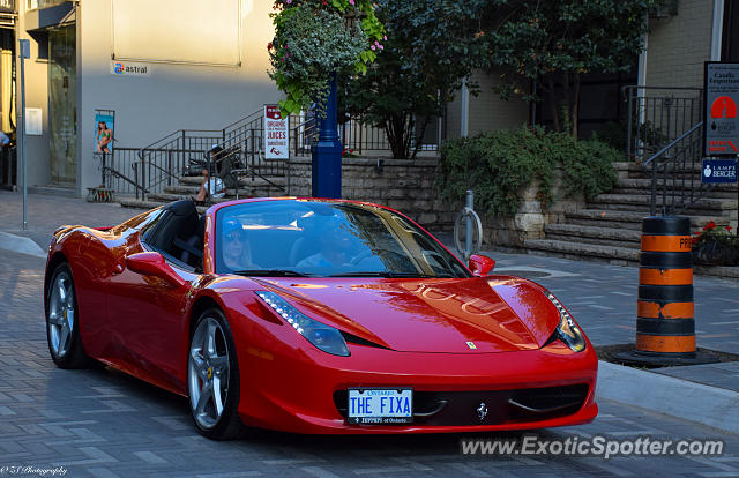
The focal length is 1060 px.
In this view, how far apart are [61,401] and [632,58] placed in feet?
50.0

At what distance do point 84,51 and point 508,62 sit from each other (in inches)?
589

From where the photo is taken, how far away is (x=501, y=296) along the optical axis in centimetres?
570

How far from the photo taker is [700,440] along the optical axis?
5.79m

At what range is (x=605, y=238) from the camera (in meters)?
15.4

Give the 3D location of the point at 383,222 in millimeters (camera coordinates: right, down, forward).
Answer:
(87, -101, 6406)

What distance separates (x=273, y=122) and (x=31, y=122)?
42.6 ft

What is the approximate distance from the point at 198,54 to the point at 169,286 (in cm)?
2547

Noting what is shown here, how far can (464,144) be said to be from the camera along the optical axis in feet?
56.1

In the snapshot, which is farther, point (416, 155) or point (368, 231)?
point (416, 155)

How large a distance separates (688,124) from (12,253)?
11204 mm

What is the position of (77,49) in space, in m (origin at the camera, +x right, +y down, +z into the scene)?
(-7.92, -5.16, 28.70)

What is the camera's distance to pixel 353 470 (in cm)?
475

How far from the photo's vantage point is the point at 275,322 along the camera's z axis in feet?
16.2

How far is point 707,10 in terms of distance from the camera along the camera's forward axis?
17.7 meters

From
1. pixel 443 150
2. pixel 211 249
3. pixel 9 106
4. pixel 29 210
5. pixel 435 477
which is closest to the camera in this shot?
pixel 435 477

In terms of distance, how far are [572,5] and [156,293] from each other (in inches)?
491

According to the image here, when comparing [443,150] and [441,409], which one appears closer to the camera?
[441,409]

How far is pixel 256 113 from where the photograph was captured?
31.1 metres

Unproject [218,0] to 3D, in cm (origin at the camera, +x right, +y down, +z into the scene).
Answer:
(-435, -688, 3052)

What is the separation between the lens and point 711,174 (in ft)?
41.5

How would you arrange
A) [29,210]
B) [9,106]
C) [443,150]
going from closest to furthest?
[443,150] → [29,210] → [9,106]

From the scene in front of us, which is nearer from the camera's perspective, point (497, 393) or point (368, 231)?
point (497, 393)
